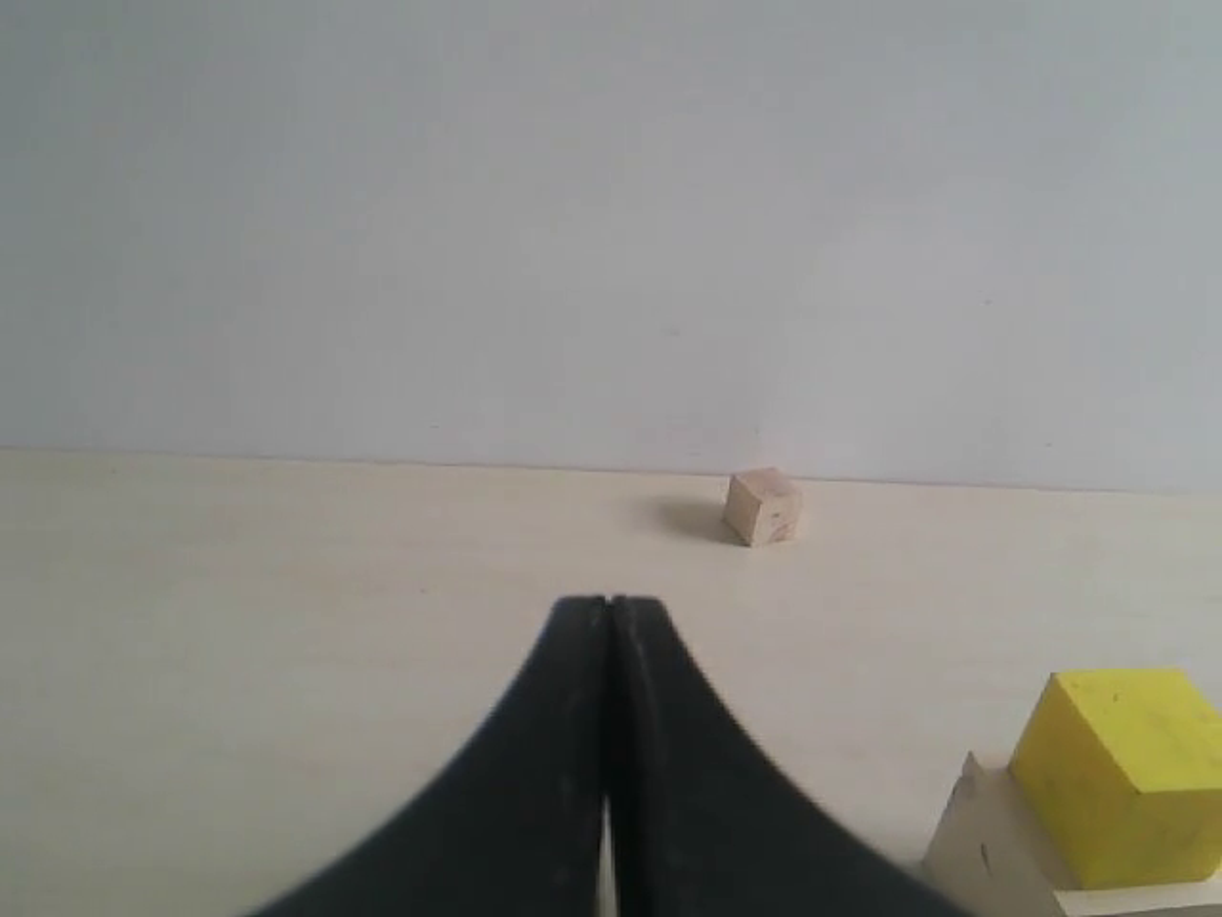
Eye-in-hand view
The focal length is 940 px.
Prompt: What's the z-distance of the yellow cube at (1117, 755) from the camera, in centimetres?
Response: Maybe 35.5 centimetres.

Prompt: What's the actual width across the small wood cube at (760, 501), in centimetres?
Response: Just about 5.4 centimetres.

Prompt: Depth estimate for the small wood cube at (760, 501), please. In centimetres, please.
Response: Its depth is about 66.8 centimetres.

